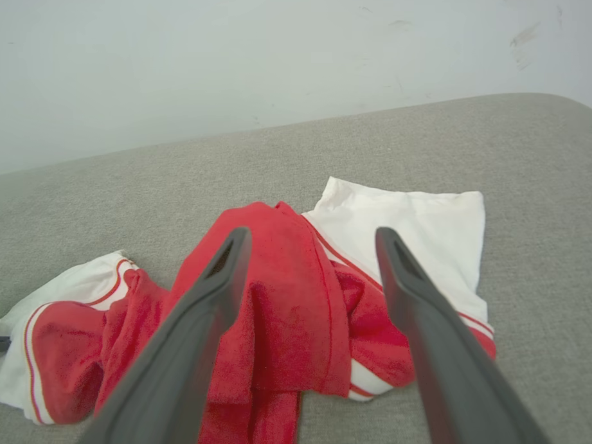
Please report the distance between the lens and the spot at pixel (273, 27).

It's 49.1 cm away.

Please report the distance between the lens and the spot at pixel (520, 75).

It's 51.7 cm away.

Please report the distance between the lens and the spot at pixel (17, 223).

It's 35.7 cm away.

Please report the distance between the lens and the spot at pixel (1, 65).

It's 54.4 cm away.

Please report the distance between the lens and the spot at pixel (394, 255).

It's 9.1 cm away.

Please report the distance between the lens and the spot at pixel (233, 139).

It's 42.5 cm away.

